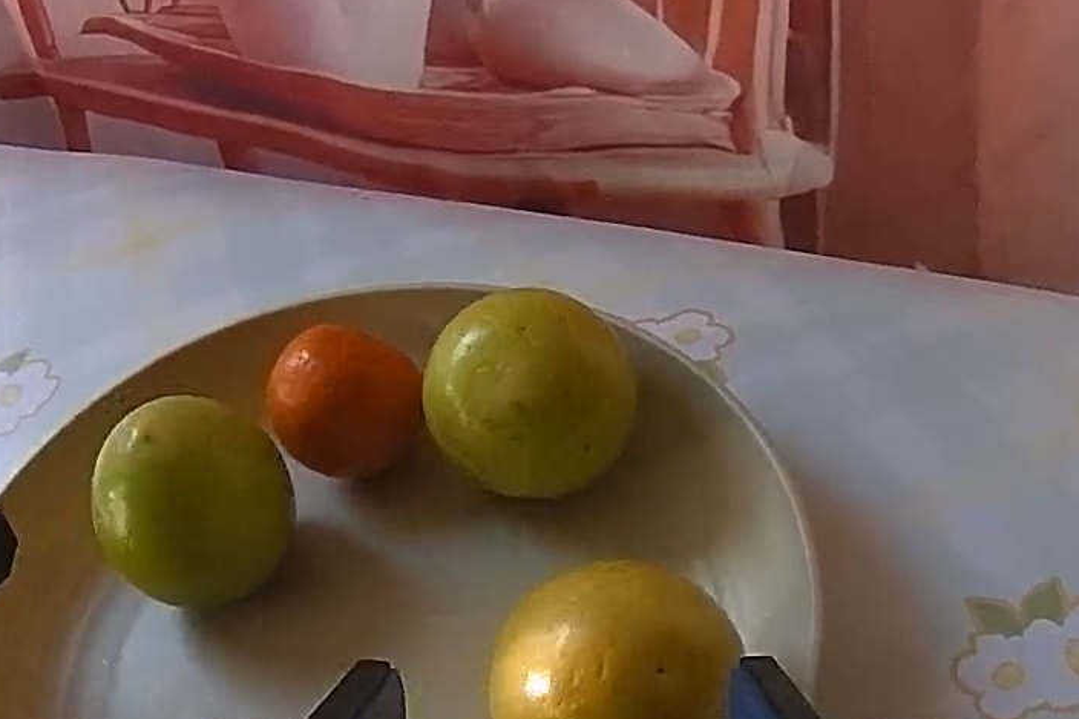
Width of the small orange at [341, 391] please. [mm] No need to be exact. 37
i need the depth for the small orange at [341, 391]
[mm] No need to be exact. 263
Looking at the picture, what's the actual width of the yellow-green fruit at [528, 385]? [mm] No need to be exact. 48
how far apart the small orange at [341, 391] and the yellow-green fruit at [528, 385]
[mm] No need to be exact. 46
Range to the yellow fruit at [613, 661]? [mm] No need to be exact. 192
